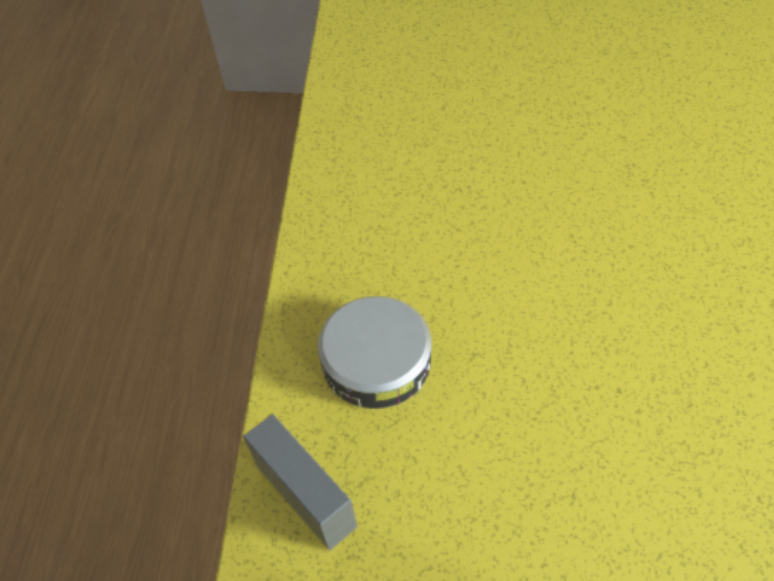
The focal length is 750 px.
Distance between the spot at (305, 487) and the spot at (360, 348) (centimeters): 12.2 cm
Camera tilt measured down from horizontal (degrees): 54°
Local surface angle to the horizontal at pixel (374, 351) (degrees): 0°
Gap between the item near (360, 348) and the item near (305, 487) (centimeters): 5.4 cm
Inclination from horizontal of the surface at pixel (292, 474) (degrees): 0°
